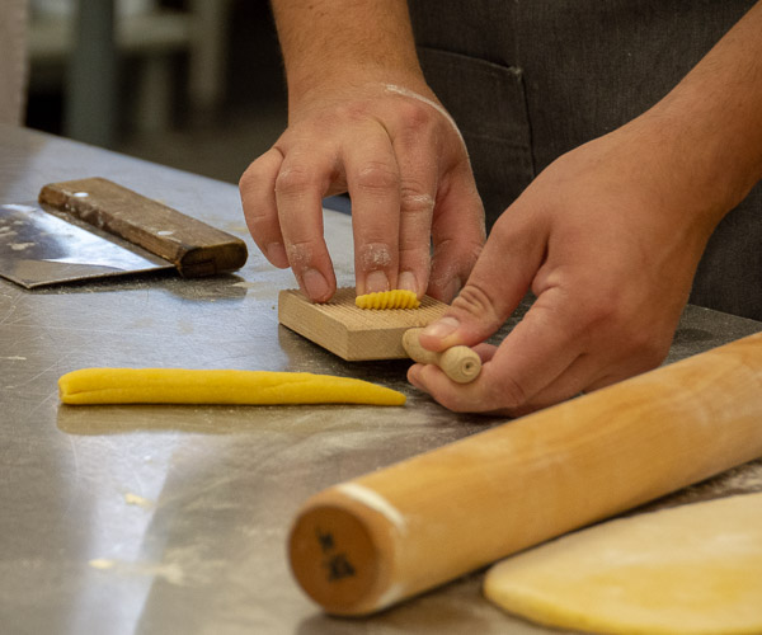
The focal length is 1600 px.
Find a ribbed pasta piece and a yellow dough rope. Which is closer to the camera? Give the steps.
Ribbed pasta piece: at (389, 300), depth ≈ 83.1 cm
Yellow dough rope: at (216, 386), depth ≈ 75.2 cm
Compare the depths: 75.2 < 83.1
Closer: yellow dough rope
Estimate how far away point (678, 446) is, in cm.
66.4
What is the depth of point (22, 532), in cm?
64.4
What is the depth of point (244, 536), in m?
0.645
